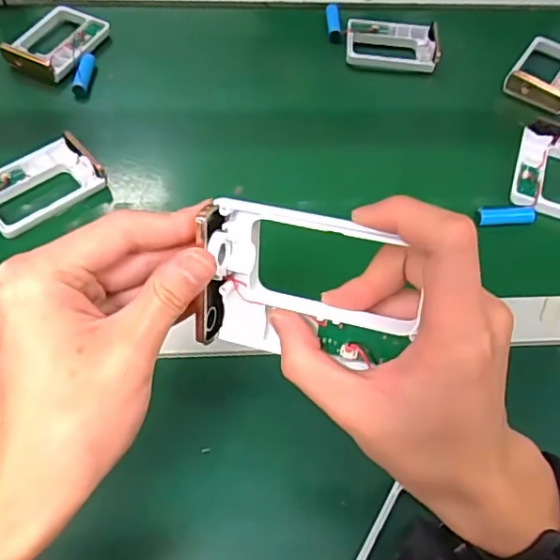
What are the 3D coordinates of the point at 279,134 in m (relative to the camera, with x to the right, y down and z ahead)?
(0.000, -0.143, 0.549)

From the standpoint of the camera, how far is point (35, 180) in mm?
492

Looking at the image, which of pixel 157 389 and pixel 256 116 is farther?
pixel 256 116

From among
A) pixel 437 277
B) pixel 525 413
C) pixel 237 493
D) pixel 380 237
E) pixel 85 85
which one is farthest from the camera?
pixel 85 85

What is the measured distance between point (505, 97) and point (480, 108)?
0.035 m

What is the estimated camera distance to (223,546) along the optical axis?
0.353m

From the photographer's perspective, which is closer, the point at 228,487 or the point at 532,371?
the point at 228,487

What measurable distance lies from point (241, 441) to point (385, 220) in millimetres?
225

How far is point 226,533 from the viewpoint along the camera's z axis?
1.168ft

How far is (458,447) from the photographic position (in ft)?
0.699

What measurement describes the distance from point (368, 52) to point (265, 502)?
1.582 feet

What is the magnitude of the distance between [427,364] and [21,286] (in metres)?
0.148

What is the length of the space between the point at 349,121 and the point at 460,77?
0.485 feet

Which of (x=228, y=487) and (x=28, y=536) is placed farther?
(x=228, y=487)

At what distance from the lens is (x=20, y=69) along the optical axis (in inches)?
22.71

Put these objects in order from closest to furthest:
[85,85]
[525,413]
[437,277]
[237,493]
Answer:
1. [437,277]
2. [237,493]
3. [525,413]
4. [85,85]

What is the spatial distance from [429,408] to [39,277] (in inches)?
5.89

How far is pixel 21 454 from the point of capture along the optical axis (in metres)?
0.196

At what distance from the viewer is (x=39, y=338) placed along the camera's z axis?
196 mm

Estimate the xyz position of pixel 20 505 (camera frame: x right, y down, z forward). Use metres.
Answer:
(-0.092, 0.080, 0.197)

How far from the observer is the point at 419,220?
0.631 feet

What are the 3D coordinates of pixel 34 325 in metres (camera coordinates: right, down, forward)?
(-0.087, 0.016, 0.197)

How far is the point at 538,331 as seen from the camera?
437 mm
